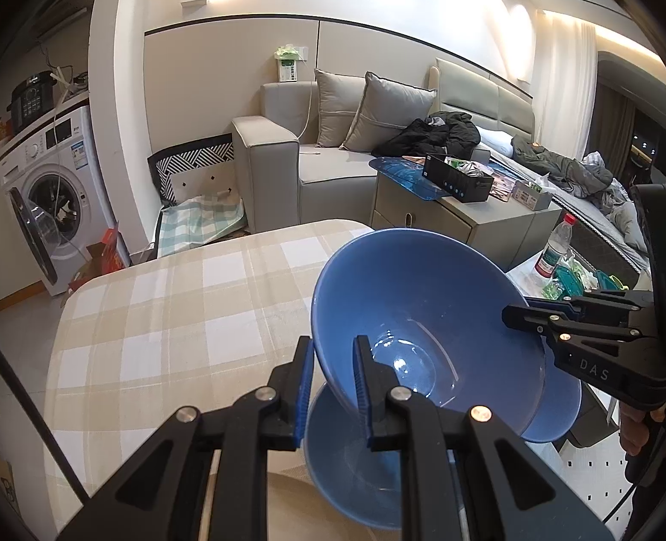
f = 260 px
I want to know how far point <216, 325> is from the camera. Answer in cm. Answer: 34.2
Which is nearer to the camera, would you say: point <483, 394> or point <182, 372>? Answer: point <483, 394>
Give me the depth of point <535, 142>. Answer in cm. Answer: 225.7
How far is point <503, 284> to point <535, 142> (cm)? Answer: 357.3
